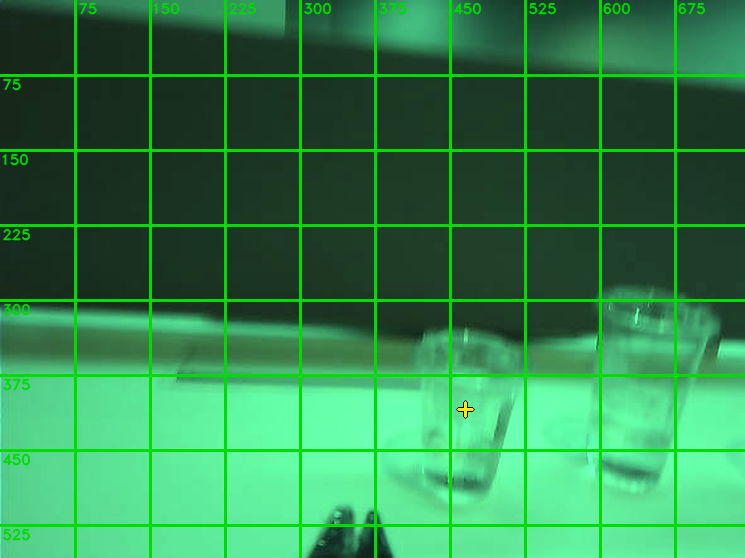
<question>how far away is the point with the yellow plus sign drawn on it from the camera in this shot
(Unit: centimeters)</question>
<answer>43.6 centimeters</answer>
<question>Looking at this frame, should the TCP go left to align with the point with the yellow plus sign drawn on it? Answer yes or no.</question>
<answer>No</answer>
